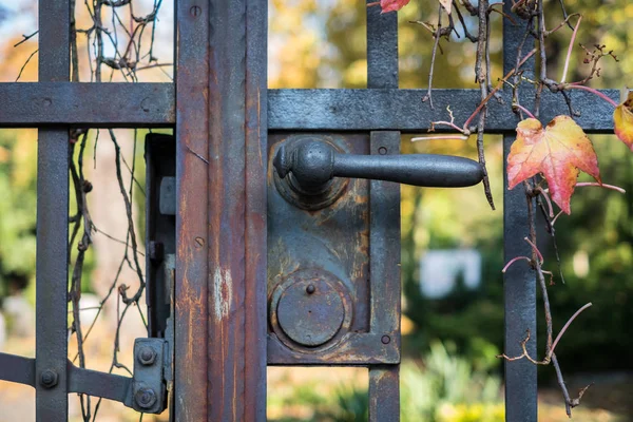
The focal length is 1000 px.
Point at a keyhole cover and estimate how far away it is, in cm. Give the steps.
Location: (310, 311)
Edges: (277, 320), (343, 304)
Apparent span = √((343 − 277)² + (320 − 304)²) = 68 px
True span ≈ 4.3 cm
Depth = focal length × true span / apparent span = 1000 × 4.3 / 68 = 63.2 cm
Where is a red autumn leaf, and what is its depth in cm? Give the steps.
Location: (552, 156)
Edges: (512, 145), (599, 171)
Apparent span = √((599 − 512)² + (171 − 145)²) = 91 px
True span ≈ 5.5 cm
Depth = focal length × true span / apparent span = 1000 × 5.5 / 91 = 60.4 cm
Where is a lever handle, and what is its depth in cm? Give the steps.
Location: (379, 168)
Edges: (273, 164), (482, 172)
Apparent span = √((482 − 273)² + (172 − 164)²) = 209 px
True span ≈ 12.9 cm
Depth = focal length × true span / apparent span = 1000 × 12.9 / 209 = 61.7 cm
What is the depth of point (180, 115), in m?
0.637
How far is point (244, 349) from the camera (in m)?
0.632
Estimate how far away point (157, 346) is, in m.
0.640
